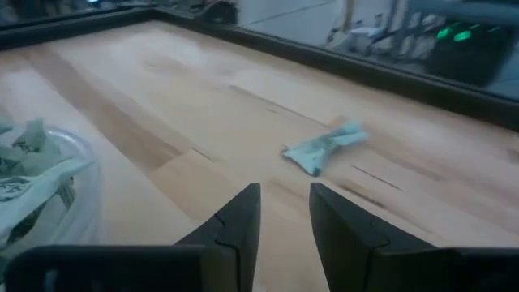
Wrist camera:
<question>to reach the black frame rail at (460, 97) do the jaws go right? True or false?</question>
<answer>true</answer>
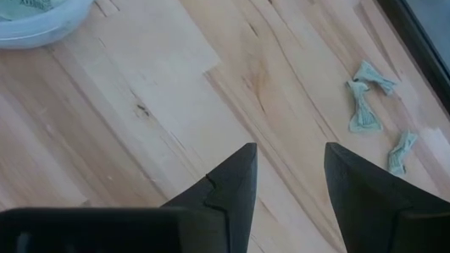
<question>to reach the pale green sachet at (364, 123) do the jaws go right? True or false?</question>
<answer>true</answer>
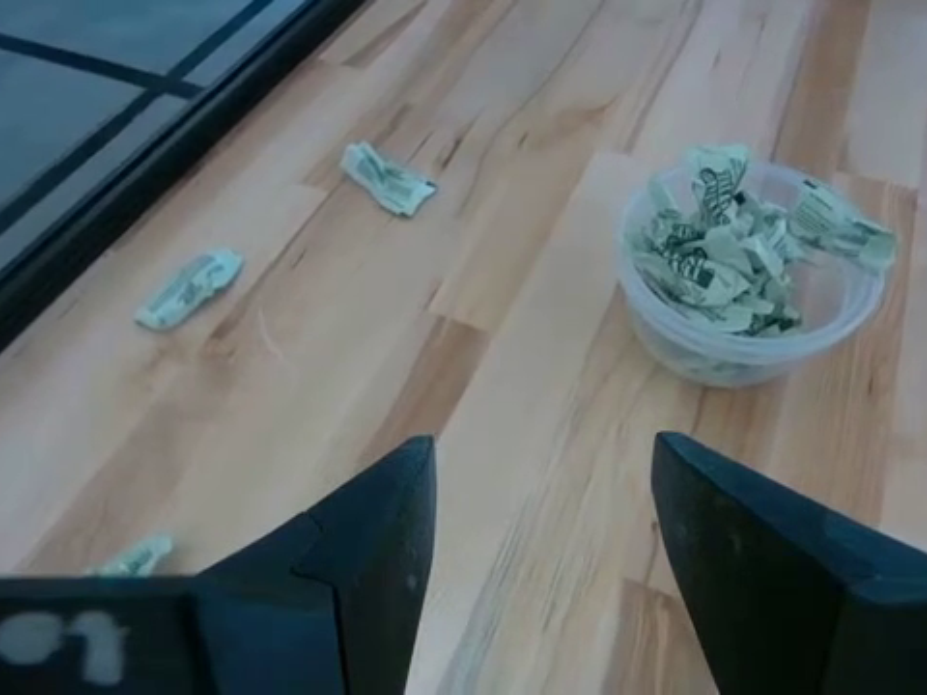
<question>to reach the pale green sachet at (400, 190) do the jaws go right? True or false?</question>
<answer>false</answer>
